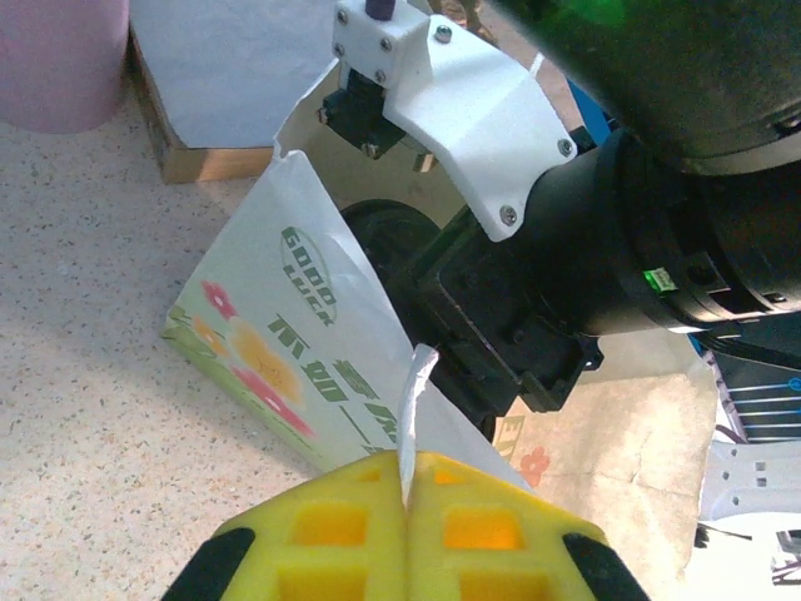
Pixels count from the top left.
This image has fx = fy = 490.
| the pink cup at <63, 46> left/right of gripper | left |
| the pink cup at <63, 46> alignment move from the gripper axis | 20.2 centimetres left, 7.6 centimetres up |
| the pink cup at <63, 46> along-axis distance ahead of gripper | 24.6 centimetres |
